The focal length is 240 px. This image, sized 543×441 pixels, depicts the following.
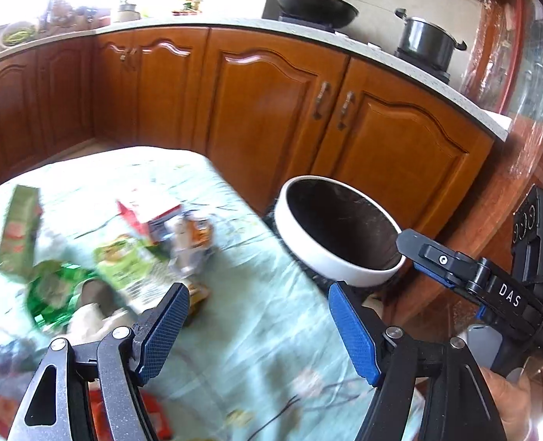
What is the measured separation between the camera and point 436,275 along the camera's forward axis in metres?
0.116

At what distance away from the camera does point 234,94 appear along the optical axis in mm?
677

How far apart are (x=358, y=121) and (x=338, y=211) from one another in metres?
0.311

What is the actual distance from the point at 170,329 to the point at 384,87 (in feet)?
2.111

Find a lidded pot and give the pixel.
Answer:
(428, 42)

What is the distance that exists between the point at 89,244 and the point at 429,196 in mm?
756

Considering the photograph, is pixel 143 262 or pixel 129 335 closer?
pixel 129 335

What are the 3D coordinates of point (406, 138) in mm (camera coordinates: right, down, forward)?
(356, -215, 530)

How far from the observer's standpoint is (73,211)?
0.780 ft

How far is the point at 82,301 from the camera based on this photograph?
0.422ft

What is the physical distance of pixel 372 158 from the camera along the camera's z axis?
0.604 metres

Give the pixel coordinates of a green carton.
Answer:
(16, 232)

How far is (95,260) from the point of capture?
0.184 m

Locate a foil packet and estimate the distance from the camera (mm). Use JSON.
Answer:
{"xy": [191, 240], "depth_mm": 206}

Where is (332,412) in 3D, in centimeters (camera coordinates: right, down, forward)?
(5.7, 16.7, 15.4)

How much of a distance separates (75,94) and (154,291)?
1456 mm

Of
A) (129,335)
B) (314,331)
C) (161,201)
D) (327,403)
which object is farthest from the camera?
(161,201)

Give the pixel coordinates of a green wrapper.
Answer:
(55, 294)

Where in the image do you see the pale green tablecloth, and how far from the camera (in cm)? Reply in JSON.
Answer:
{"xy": [261, 356], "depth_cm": 17.9}

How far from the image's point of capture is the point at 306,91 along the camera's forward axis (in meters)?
0.583

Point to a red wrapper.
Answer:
(161, 421)

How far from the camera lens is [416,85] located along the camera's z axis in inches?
17.41

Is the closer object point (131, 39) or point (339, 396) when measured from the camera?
point (339, 396)
